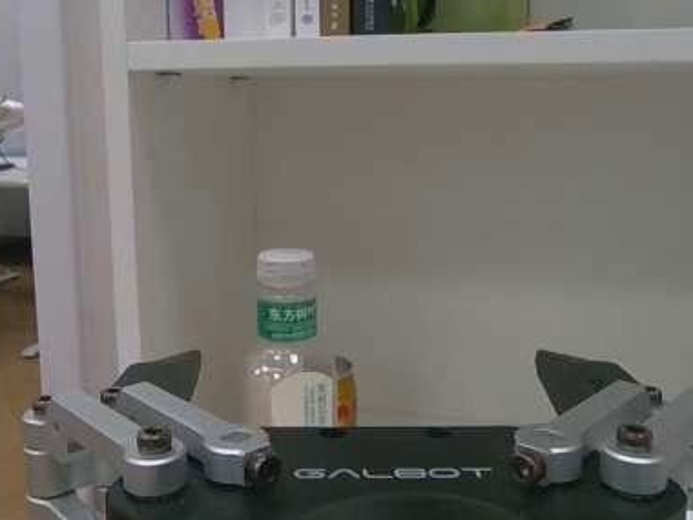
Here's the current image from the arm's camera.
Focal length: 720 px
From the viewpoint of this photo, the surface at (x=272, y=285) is 48 centimeters away.
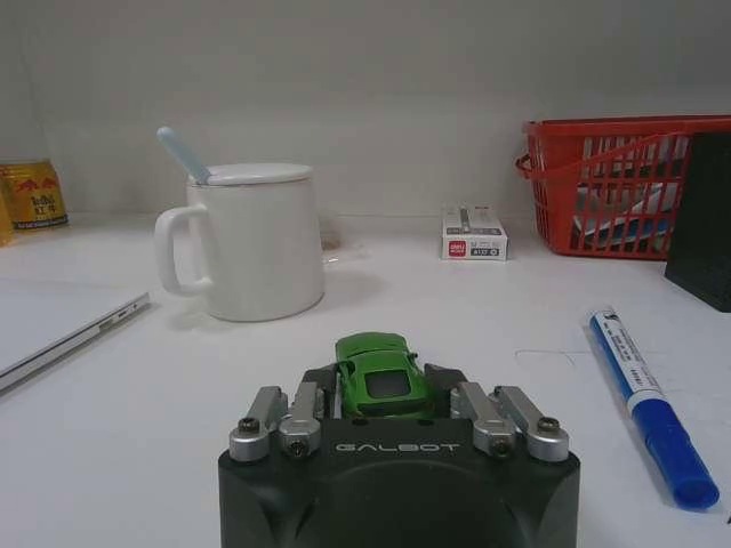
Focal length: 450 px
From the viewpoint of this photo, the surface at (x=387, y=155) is 58 centimeters away.
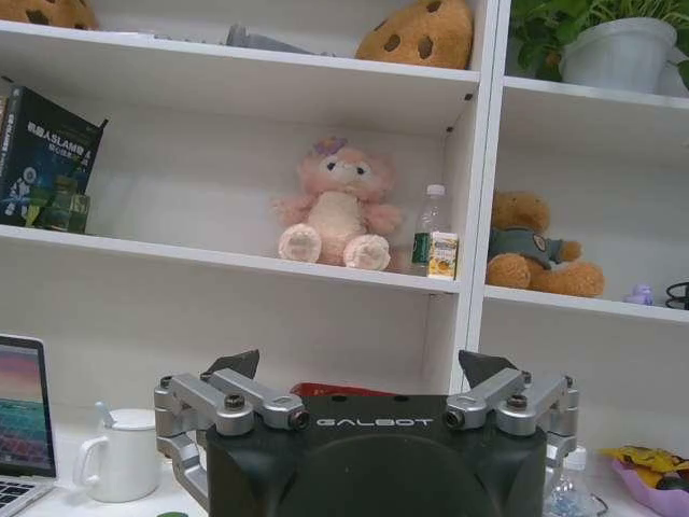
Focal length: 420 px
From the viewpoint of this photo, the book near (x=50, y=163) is 83 centimeters away.
